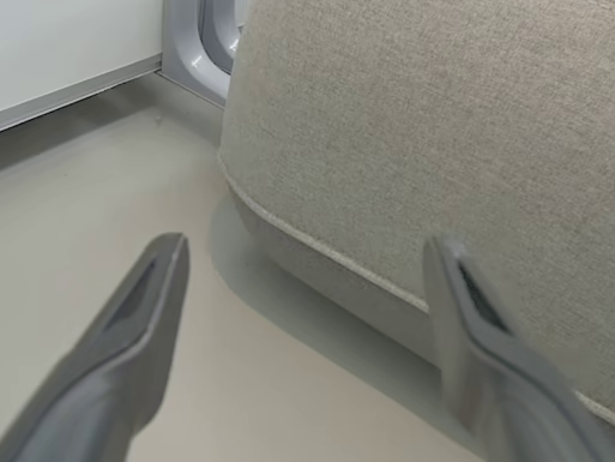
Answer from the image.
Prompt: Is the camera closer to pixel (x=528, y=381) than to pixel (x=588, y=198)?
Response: Yes.

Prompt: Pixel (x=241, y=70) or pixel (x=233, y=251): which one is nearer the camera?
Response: Comparing pixel (x=241, y=70) with pixel (x=233, y=251), the nearer to the camera is pixel (x=241, y=70).

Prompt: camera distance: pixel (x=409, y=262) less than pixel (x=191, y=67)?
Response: Yes.

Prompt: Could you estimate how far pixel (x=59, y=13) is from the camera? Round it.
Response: The distance from the camera to pixel (x=59, y=13) comes out to 52 centimeters.

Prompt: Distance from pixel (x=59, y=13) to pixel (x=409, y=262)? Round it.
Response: From pixel (x=409, y=262) to pixel (x=59, y=13) it is 39 centimeters.

